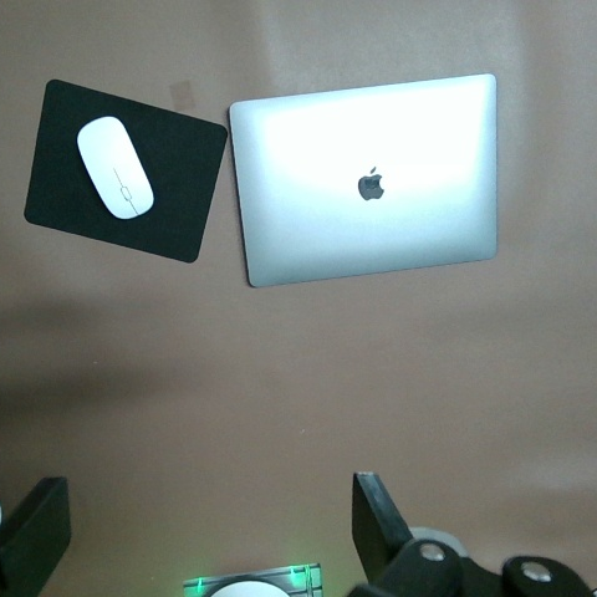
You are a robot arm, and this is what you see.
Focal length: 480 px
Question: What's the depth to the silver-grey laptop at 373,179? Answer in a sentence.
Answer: It's about 557 millimetres away.

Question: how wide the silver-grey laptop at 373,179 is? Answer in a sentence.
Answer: I'd estimate 210 millimetres.

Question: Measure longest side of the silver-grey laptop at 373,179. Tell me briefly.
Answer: 301 millimetres end to end.

